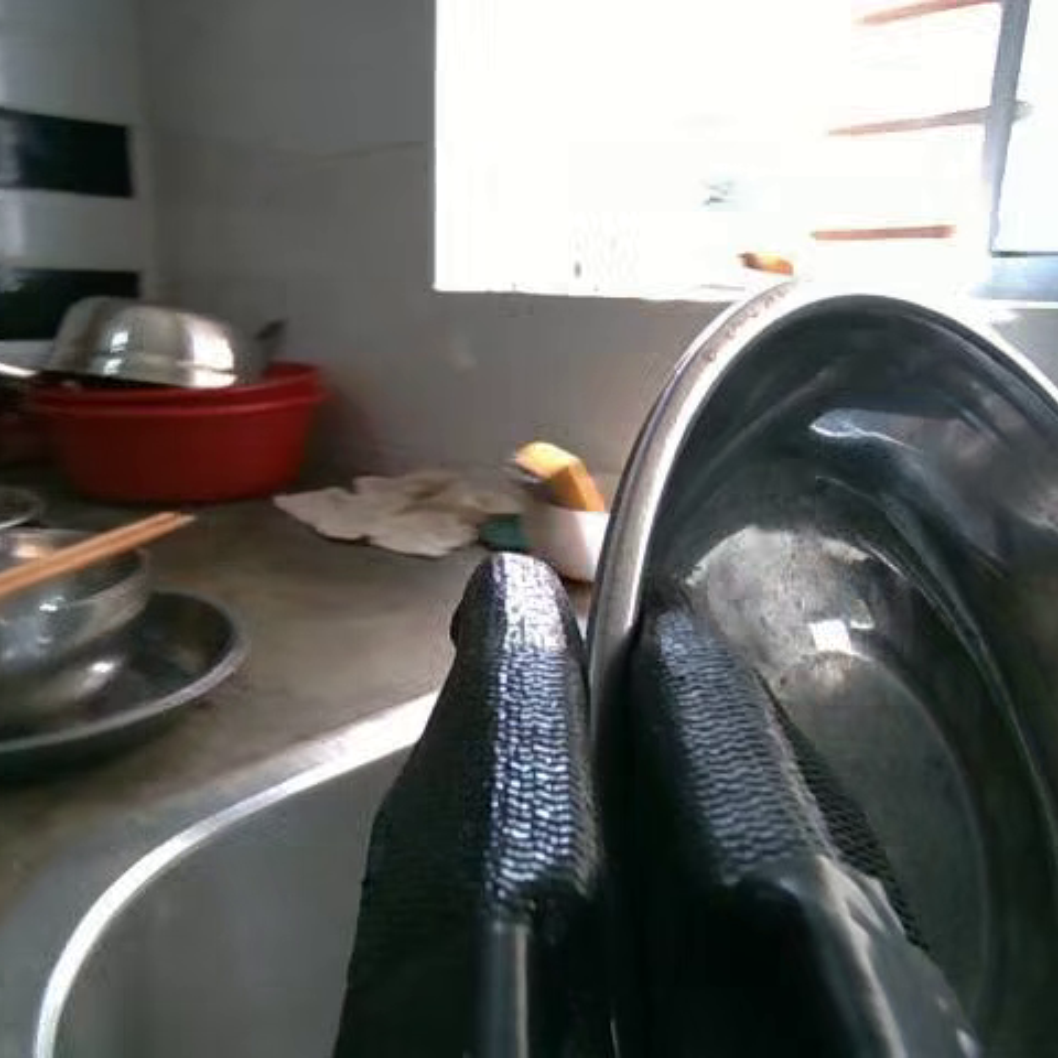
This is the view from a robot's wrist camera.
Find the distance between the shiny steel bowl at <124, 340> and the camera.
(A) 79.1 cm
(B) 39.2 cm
A
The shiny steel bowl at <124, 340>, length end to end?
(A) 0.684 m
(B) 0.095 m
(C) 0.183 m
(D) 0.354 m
C
